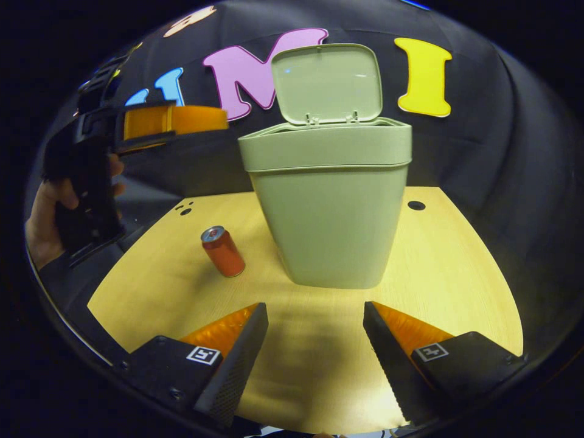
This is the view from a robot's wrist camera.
depth to the wooden desktop seen at <458, 274> = 26.1 cm
distance from the wooden desktop seen at <458, 274> to the red pop can seen at <222, 250> = 46.5 cm
straight-line distance the spot at pixel <333, 177> to the pale green bin seen at <329, 219> = 6.2 cm
spatial distance the spot at pixel <275, 128> to the spot at pixel <449, 312> = 47.3 cm
farther from lens, the spot at pixel <347, 252> or the red pop can seen at <222, 250> = The red pop can seen at <222, 250>
measured depth of the pale green bin seen at <329, 219> = 23.3 cm
distance between the spot at pixel <305, 258> and the spot at pixel <378, 131> = 22.3 cm
